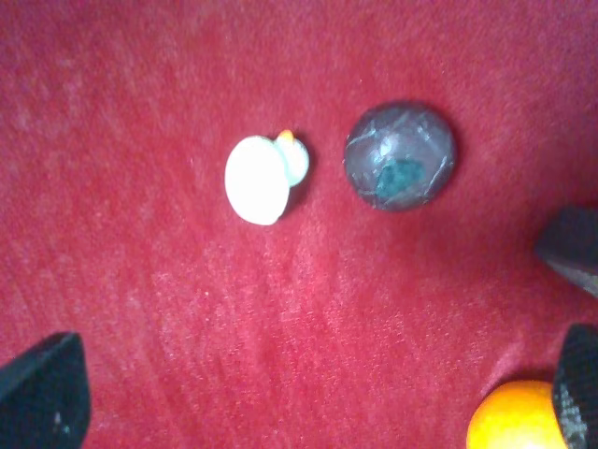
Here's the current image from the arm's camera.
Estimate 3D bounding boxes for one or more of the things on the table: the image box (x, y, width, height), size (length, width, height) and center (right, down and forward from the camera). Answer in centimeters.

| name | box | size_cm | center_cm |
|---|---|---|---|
| white rubber duck | [225, 130, 84, 95] | [5.3, 4.0, 3.4] | [-2.0, -2.9, 32.2] |

